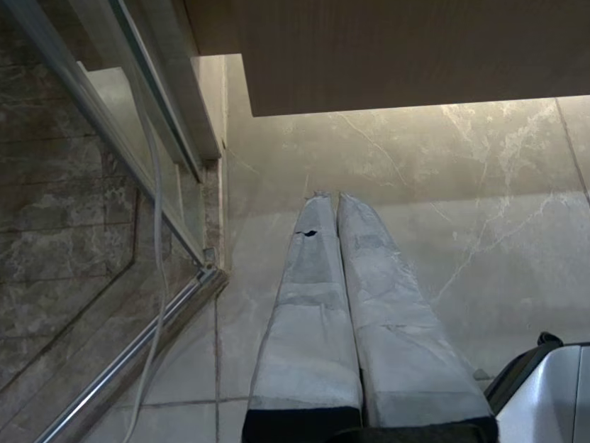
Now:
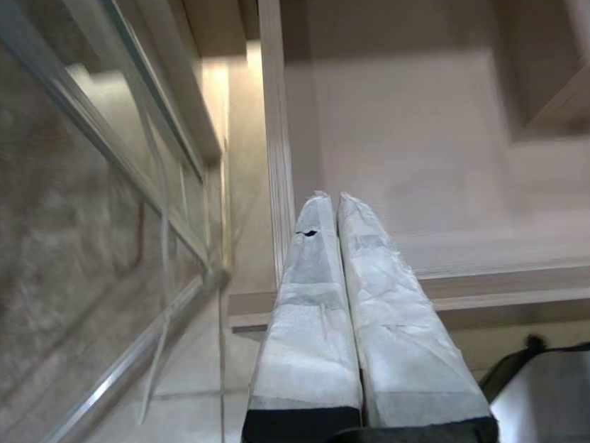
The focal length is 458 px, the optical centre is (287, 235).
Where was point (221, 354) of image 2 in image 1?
[216, 360]
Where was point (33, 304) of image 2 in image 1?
[21, 307]
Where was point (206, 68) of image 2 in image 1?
[204, 67]
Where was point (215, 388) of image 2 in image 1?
[210, 396]
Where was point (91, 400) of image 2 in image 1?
[78, 408]
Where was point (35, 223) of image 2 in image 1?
[25, 224]
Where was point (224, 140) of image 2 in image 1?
[222, 141]
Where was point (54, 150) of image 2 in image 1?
[49, 151]
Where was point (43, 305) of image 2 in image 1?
[31, 308]
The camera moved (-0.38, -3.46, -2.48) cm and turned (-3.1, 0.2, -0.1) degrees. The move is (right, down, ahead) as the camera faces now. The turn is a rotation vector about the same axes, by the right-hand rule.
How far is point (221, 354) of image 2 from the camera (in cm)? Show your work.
Match in image 1: (216, 360)
Lens distortion: small
Without the rotation = (216, 360) rotated by (3.1, -0.2, 0.1) degrees = (215, 334)
Parallax in y = 334 - 354 = -20 px
Pixels from centre = 334 - 235 = 99 px
Depth = (focal length * move down - pixels from centre * move ahead) / parallax = (458 * (-3.46) - 99 * (-2.48)) / (-20) = (-1584.68 - (-245.52)) / (-20) = -1339.16 / (-20) = 67.0 cm
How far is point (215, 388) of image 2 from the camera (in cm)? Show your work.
Match in image 1: (210, 396)
Lens distortion: small
Without the rotation = (210, 396) rotated by (3.1, -0.2, 0.1) degrees = (209, 369)
Parallax in y = 369 - 388 = -19 px
Pixels from centre = 369 - 235 = 134 px
Depth = (focal length * move down - pixels from centre * move ahead) / parallax = (458 * (-3.46) - 134 * (-2.48)) / (-19) = (-1584.68 - (-332.32)) / (-19) = -1252.36 / (-19) = 65.9 cm
